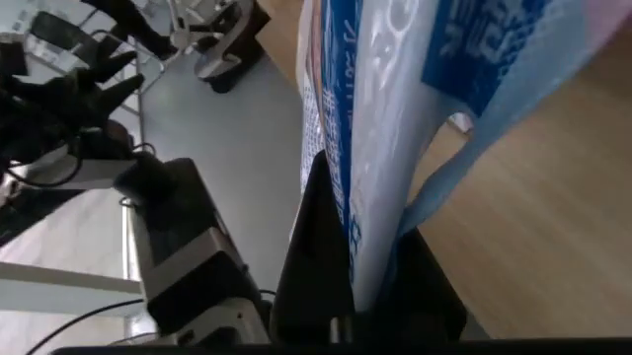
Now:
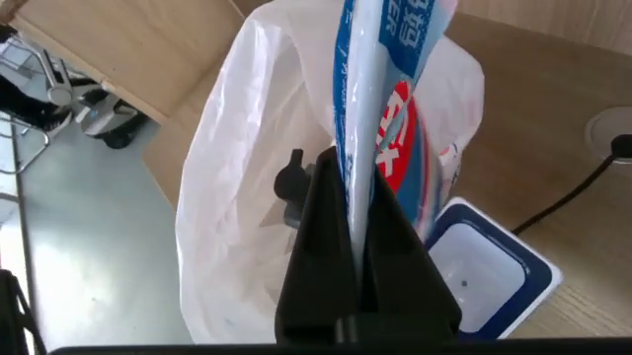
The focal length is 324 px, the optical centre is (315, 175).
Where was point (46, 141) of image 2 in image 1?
[162, 69]
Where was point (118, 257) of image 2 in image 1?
[212, 165]
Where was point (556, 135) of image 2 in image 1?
out of view
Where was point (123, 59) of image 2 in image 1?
out of view
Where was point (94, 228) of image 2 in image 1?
[194, 141]
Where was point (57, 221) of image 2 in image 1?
[167, 133]
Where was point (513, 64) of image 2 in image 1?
out of view
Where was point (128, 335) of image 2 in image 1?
hidden
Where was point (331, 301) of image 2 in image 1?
on the gripper
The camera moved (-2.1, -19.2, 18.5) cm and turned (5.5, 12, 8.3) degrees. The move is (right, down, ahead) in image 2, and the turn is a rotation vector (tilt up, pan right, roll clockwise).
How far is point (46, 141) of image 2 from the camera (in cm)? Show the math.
Same point in image 1: (162, 69)
Lens distortion: small
With the camera's turn undone = (162, 69) rotated by (-5.5, -12, -8.3) degrees = (60, 121)
Shift in y = 121 - 141 = -20 px
Pixels from centre = 121 - 175 = -54 px
Depth = (focal length · move down - pixels from centre · move ahead) / shift = (324 · (-19.2) - (-54) · 18.5) / (-20) = (-6220.8 - (-999)) / (-20) = -5221.8 / (-20) = 261.1 cm
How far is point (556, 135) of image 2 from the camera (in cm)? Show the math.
Same point in image 1: out of view, so can't triangulate
Estimated depth ≈ 32.5 cm
